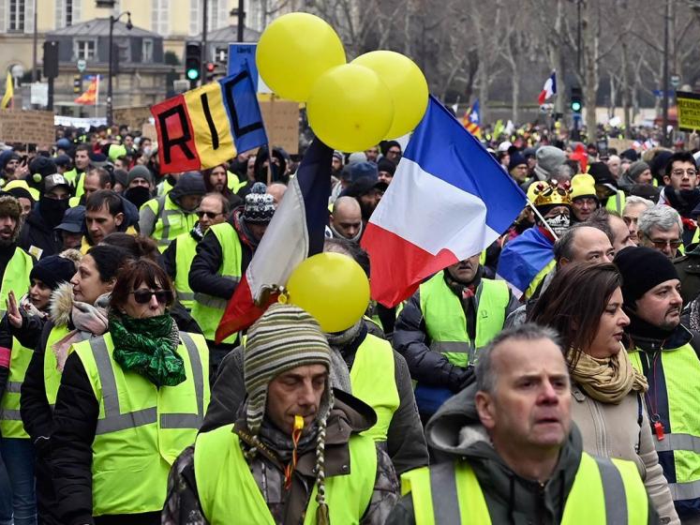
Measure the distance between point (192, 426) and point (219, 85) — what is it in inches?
379

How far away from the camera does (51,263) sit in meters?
11.3

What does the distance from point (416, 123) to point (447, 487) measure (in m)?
3.65

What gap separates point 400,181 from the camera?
10.7m

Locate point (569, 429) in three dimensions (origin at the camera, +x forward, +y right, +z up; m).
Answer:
(5.61, 0.49, -0.38)

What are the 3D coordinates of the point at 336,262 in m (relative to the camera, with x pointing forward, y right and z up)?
(7.98, -0.04, 0.00)

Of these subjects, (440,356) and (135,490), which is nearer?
(135,490)

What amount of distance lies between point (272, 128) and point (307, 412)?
20568 mm

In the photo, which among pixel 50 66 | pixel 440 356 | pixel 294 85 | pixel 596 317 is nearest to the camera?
pixel 596 317

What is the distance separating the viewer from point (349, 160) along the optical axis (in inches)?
1146

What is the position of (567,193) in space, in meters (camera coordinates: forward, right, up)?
(14.92, 1.30, 0.41)

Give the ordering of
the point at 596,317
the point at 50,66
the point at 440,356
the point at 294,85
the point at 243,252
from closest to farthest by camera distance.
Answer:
the point at 596,317 < the point at 294,85 < the point at 440,356 < the point at 243,252 < the point at 50,66

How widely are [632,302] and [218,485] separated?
2510 mm

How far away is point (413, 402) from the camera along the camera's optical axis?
8354 mm

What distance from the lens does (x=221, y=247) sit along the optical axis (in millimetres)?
14196

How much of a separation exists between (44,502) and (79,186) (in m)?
15.8

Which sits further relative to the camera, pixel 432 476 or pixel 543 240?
pixel 543 240

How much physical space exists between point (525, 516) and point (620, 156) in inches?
1330

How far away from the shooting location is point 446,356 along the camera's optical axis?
11.4 meters

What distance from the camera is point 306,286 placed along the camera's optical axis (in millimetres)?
7916

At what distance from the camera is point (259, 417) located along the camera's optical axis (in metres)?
6.44

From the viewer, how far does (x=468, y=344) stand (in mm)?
11412

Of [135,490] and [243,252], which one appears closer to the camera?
[135,490]
